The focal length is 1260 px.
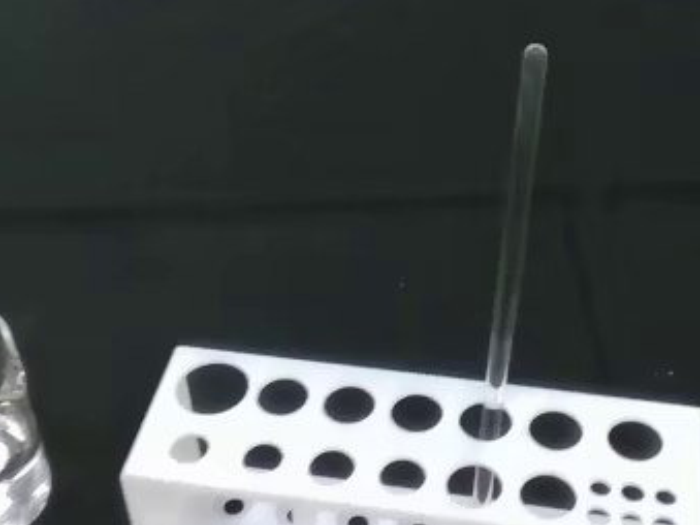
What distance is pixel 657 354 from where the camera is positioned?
65.9 cm

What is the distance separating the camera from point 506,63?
86.0 cm

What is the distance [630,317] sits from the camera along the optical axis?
0.68 meters

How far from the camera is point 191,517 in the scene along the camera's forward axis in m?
0.53

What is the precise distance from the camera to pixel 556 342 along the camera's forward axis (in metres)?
0.67

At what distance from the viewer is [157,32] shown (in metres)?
0.91

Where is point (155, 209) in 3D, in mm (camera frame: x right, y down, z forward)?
(-117, -32, 765)

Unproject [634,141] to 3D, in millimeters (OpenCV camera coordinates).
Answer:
(180, -77, 791)

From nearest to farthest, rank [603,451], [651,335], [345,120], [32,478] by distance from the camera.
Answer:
1. [603,451]
2. [32,478]
3. [651,335]
4. [345,120]

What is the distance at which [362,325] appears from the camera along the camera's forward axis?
0.69 metres

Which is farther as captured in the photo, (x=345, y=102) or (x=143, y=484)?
(x=345, y=102)

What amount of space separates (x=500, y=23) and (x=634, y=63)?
0.10m

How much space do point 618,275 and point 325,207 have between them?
17.9 centimetres

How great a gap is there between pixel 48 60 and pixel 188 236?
225mm

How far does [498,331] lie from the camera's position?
49.4 centimetres

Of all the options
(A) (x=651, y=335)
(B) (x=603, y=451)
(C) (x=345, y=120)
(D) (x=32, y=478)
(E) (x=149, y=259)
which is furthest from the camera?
(C) (x=345, y=120)

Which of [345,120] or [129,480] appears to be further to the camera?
[345,120]

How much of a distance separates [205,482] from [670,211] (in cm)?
36.1

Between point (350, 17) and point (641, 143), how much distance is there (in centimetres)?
24.5

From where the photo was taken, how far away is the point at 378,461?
50.4 centimetres

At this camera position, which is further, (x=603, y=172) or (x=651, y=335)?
(x=603, y=172)

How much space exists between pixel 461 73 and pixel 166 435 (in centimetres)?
41.7

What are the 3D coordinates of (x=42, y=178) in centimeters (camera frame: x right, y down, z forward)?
(-19.2, -5.3, 79.2)
